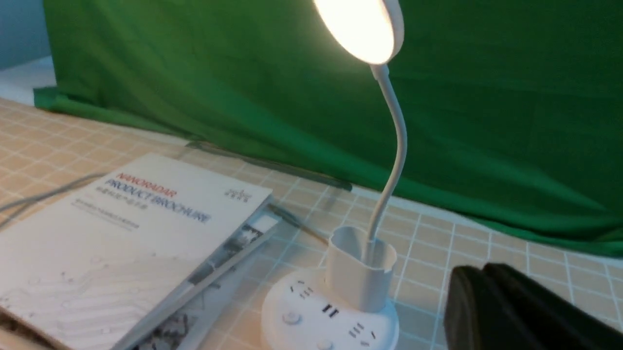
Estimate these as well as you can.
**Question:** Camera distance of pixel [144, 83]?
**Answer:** 74.1 cm.

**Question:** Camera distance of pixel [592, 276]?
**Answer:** 53.7 cm.

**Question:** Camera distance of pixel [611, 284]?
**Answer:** 52.9 cm.

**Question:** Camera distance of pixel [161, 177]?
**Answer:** 56.7 cm.

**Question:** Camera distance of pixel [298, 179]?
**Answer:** 66.8 cm.

